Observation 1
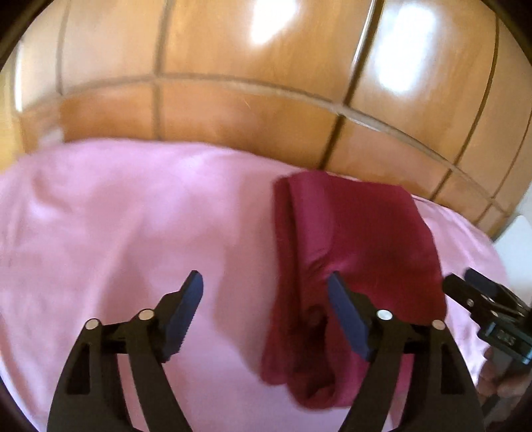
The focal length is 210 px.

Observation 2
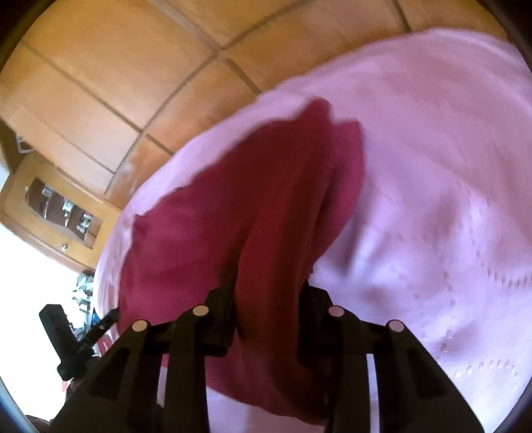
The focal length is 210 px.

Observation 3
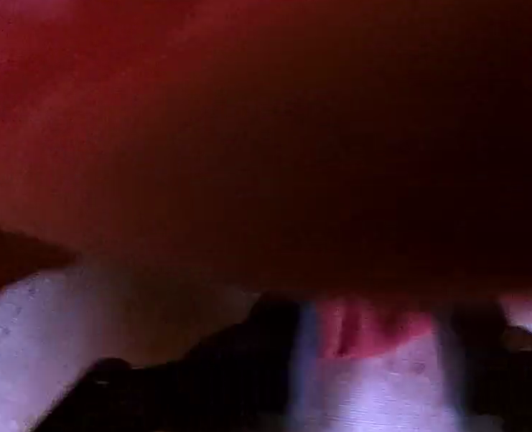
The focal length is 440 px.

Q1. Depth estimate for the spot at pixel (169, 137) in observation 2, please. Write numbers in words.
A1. Sixty centimetres.

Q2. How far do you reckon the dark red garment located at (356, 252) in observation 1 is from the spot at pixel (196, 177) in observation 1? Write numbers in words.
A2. Twenty-three centimetres.

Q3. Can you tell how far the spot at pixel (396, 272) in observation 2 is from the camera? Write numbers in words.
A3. Eleven centimetres.

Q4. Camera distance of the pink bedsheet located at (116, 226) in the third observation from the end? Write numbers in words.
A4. Nineteen centimetres.

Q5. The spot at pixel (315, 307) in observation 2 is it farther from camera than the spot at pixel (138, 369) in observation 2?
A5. Yes.

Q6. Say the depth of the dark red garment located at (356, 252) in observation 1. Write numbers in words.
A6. Eighteen centimetres.

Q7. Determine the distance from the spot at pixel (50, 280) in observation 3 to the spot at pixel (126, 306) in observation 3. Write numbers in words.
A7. Four centimetres.

